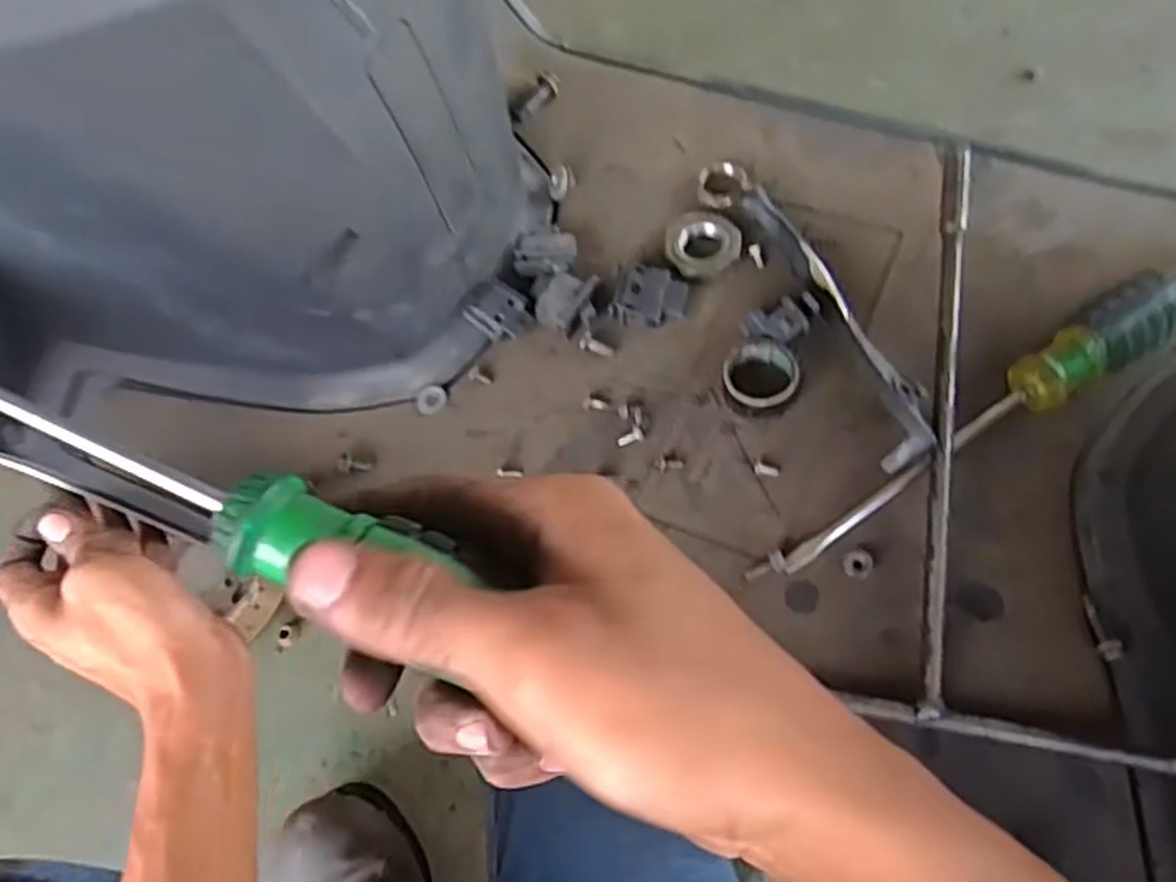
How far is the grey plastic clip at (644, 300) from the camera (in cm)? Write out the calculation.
Edges: (611, 299), (690, 299)
Actual span: about 4.6 cm
Span in pixels = 690 - 611 = 79 px
Focal length: about 800 px
Distance from the camera = focal length * actual span / span in pixels = 800 * 4.6 / 79 = 46.6 cm
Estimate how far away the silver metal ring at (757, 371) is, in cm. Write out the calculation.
Edges: (722, 375), (801, 375)
Actual span: about 4.2 cm
Span in pixels = 801 - 722 = 79 px
Distance from the camera = focal length * actual span / span in pixels = 800 * 4.2 / 79 = 42.5 cm
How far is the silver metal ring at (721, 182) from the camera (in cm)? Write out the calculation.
Edges: (697, 185), (752, 185)
Actual span: about 3.4 cm
Span in pixels = 752 - 697 = 55 px
Distance from the camera = focal length * actual span / span in pixels = 800 * 3.4 / 55 = 49.5 cm
